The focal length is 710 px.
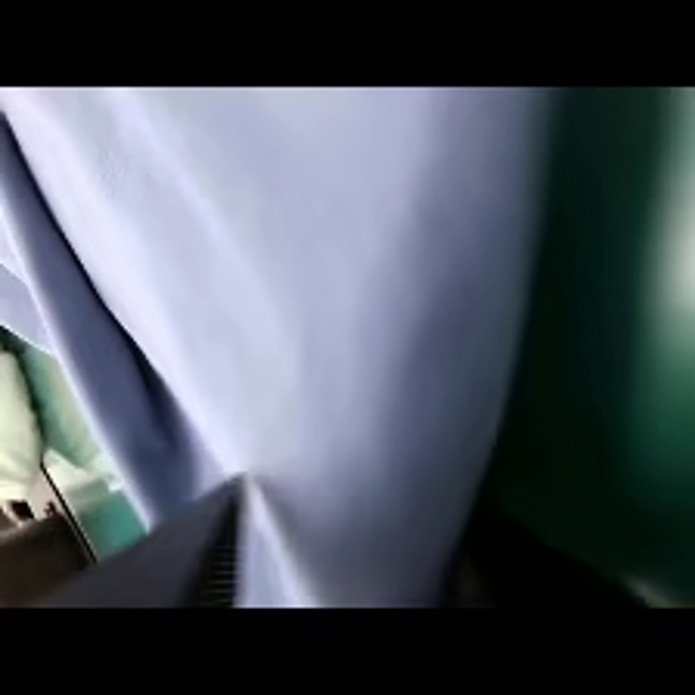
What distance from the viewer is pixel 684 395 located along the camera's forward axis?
86 millimetres

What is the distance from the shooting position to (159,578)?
0.363ft

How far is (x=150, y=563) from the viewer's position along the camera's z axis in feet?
0.379

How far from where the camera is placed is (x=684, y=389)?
8.6 centimetres

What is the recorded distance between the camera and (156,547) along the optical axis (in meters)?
0.122

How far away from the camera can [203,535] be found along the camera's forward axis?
12.7cm

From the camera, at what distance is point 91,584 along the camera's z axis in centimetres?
10.7

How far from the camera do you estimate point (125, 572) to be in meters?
0.112

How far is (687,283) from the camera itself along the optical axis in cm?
8.1
